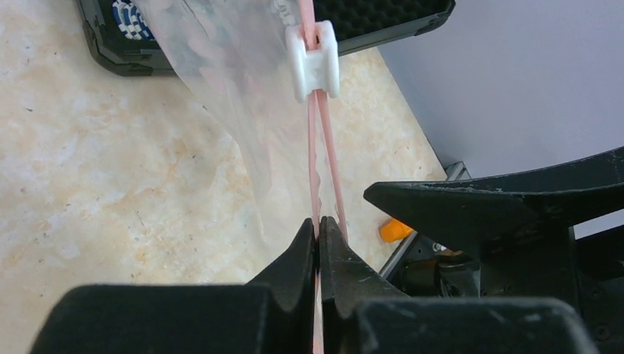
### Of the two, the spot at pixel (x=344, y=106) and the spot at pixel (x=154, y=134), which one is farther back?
The spot at pixel (x=344, y=106).

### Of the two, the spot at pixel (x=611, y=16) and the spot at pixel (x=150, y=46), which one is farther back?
The spot at pixel (x=611, y=16).

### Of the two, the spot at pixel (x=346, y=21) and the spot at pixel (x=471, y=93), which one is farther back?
The spot at pixel (x=471, y=93).

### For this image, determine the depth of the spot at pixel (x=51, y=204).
Approximately 30.1 centimetres.

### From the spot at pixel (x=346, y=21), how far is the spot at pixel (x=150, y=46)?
Approximately 24.7 centimetres.

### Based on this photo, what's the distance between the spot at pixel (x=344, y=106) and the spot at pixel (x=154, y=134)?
Approximately 29.3 centimetres.

